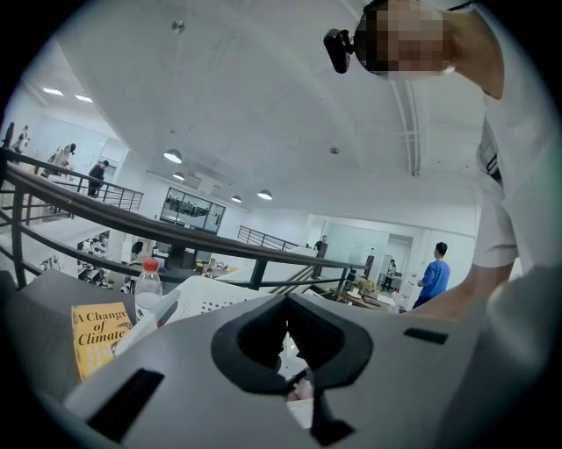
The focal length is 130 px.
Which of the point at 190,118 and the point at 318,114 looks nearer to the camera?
the point at 318,114

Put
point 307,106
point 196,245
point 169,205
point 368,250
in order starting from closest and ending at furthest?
point 196,245 < point 307,106 < point 368,250 < point 169,205

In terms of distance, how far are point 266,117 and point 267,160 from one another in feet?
5.45

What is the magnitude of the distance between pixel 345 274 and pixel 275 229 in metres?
3.92

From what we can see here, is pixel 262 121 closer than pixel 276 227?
Yes

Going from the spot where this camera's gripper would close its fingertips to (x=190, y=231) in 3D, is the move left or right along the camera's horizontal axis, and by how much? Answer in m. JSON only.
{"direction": "left", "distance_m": 0.390}

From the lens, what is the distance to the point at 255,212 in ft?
19.07

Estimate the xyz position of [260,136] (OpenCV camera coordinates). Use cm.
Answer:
(-58.2, -234.8, 310.0)

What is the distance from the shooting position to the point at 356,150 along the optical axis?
2.62 meters

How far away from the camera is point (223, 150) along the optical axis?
3.95 m

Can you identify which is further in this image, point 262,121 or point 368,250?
point 368,250

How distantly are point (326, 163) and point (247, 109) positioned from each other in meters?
2.48

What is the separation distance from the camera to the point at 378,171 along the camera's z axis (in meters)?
2.98

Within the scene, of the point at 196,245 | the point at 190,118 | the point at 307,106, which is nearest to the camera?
the point at 196,245

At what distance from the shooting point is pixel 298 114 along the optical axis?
2207mm

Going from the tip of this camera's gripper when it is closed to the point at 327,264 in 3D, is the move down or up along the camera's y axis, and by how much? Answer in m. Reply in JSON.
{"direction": "down", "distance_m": 0.325}

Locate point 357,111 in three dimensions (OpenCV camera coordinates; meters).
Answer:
(1.327, -1.991, 1.708)

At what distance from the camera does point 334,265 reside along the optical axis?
4.163 ft

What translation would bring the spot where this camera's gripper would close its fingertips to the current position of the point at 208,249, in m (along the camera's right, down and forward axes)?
(-0.337, 0.058, 0.430)

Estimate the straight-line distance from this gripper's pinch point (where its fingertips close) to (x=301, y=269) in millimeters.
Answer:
3407

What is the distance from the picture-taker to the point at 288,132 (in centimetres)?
278.5

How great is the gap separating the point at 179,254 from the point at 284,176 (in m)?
6.93

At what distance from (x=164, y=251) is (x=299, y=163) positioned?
7767 mm

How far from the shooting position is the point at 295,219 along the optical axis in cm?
506.1

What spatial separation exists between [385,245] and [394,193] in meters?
2.06

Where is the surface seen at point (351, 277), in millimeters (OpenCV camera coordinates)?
(770, 591, 1312)

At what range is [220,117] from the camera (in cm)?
258.3
